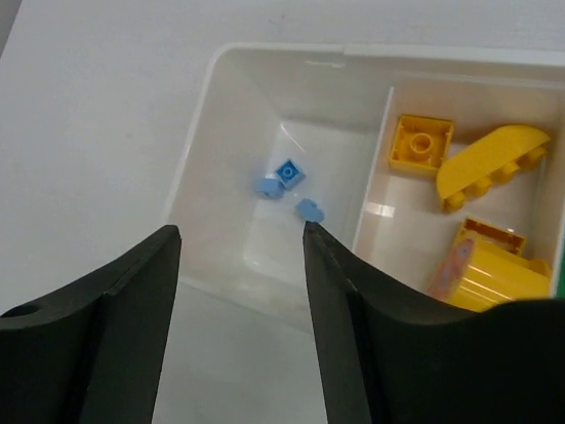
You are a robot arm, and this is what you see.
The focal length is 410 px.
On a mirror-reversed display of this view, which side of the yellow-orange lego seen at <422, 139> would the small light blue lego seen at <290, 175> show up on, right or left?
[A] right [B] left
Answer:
[A]
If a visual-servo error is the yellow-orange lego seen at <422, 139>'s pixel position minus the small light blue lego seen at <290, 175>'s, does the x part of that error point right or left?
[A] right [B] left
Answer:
[A]
